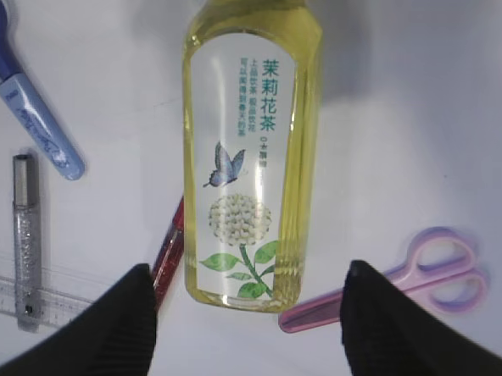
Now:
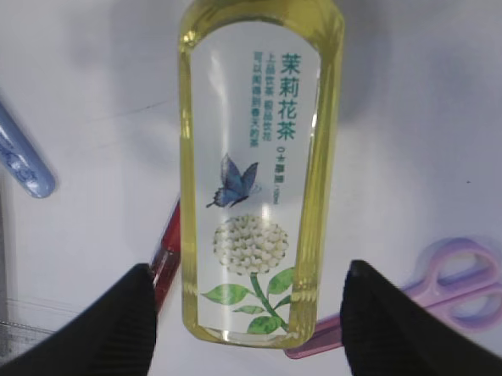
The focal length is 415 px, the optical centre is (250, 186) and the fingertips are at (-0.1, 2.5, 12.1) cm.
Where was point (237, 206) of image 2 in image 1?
[228, 186]
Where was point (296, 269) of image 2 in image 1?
[279, 245]
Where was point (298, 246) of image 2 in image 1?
[280, 223]
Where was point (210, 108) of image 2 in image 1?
[206, 104]
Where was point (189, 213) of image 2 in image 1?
[189, 192]
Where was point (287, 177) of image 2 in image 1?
[269, 162]
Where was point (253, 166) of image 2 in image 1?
[241, 152]
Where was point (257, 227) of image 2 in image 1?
[245, 204]
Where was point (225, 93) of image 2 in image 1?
[217, 91]
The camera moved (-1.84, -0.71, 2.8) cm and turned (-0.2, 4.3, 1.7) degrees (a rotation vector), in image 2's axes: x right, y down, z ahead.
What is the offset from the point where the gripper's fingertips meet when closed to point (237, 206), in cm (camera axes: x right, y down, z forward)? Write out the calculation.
In image 1: (228, 186)
Lens distortion: small
Without the rotation = (228, 186) rotated by (0.2, -4.3, -1.7) degrees = (197, 186)
Disparity in x = 197 − 237 = -40 px
Pixels from centre = 197 − 250 = -53 px
Depth = (focal length × move right − pixels from centre × move ahead) / disparity = (415 × (-1.84) − (-53) × 2.8) / (-40) = (-763.6 − (-148.4)) / (-40) = -615.2 / (-40) = 15.4 cm
Right of the camera = (x − centre x) × depth / focal length = (237 − 250) × 15.4 / 415 = -0.5 cm
Down from the camera = (y − centre y) × depth / focal length = (206 − 186) × 15.4 / 415 = 0.7 cm
From the fingertips = (right, down, depth) − fingertips = (-0.5, 0.7, 15.4) − (-0.1, 2.5, 12.1) = (-0.4, -1.8, 3.3) cm
Between the fingers? no
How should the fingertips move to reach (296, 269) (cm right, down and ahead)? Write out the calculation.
In image 1: (279, 245)
Lens distortion: small
Without the rotation = (279, 245) rotated by (0.2, -4.3, -1.7) degrees = (250, 243)
Disparity in x = 250 − 296 = -46 px
Pixels from centre = 250 − 250 = 0 px
Depth = (focal length × move right − pixels from centre × move ahead) / disparity = (415 × (-1.84) − 0 × 2.8) / (-46) = (-763.6 − 0) / (-46) = -763.6 / (-46) = 16.6 cm
Right of the camera = (x − centre x) × depth / focal length = (296 − 250) × 16.6 / 415 = 1.8 cm
Down from the camera = (y − centre y) × depth / focal length = (269 − 186) × 16.6 / 415 = 3.3 cm
From the fingertips = (right, down, depth) − fingertips = (1.8, 3.3, 16.6) − (-0.1, 2.5, 12.1) = (1.9, 0.8, 4.5) cm
Between the fingers? no
